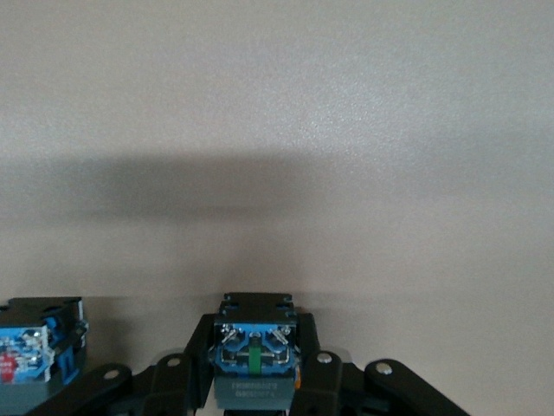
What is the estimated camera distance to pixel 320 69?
0.142m

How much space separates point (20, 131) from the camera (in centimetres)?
14.3

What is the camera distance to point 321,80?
0.467 feet

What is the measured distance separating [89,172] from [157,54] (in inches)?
2.32

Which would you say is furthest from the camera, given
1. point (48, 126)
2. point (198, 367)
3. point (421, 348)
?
point (421, 348)

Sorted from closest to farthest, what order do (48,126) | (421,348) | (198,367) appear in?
(198,367), (48,126), (421,348)

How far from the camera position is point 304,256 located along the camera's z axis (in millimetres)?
156

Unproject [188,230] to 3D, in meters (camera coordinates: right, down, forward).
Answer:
(-0.041, 0.010, 0.152)

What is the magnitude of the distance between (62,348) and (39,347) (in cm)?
1.1

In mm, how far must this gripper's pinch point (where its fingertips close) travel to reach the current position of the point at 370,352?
57

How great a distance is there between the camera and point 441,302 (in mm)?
162

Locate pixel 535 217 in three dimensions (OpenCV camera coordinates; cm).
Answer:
(12.0, 0.4, 15.6)

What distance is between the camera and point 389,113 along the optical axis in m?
0.146

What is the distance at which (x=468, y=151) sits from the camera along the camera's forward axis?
14.9cm

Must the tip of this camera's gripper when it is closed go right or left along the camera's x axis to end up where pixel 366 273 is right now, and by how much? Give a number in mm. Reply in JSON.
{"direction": "right", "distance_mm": 52}

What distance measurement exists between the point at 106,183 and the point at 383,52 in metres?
0.133

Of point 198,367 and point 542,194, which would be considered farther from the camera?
point 542,194

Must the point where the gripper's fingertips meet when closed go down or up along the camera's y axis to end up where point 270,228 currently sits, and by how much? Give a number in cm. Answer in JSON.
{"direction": "up", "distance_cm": 5.1}

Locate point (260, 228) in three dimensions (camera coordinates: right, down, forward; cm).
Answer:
(-0.9, 0.9, 15.3)

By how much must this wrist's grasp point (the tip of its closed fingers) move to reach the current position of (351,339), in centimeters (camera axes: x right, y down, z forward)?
(4.7, 0.4, 0.0)

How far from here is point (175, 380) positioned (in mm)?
105

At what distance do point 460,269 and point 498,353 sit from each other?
5.1 centimetres

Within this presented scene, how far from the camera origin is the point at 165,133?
14.4 centimetres

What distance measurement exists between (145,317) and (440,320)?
0.469ft

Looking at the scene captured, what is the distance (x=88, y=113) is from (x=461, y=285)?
7.39 inches

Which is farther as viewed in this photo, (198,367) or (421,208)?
(421,208)

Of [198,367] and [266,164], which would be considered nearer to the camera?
[198,367]
